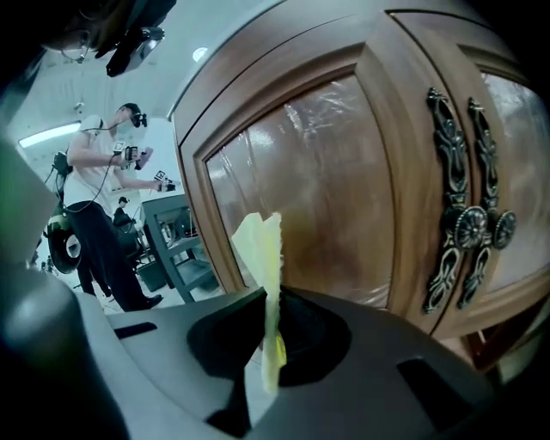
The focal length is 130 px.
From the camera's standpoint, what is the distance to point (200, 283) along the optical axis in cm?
78.8

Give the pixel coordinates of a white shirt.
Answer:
[92, 171]

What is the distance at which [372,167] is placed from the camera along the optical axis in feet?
0.206

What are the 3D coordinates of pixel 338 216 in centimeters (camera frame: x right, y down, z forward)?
(4.4, -0.5, 8.4)

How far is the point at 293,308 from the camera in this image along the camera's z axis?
80mm

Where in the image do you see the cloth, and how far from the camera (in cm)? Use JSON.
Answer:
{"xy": [260, 250], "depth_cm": 9.5}

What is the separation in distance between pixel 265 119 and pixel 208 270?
3.365 ft

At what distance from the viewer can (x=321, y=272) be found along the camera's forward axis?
4.04 inches

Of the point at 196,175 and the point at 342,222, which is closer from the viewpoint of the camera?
the point at 342,222

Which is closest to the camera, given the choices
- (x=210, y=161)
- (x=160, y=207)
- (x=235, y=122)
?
(x=235, y=122)

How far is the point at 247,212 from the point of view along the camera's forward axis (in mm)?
127

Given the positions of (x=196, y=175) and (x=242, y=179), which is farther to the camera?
(x=196, y=175)

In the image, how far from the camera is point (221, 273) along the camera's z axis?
18.6 cm

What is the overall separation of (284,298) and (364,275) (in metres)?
0.063

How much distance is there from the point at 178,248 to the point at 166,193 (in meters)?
0.347

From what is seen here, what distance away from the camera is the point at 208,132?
0.116 metres

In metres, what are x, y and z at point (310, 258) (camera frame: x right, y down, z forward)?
(0.030, 0.030, 0.105)

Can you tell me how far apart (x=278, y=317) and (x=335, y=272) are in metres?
0.059

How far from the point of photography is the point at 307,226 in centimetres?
9.8
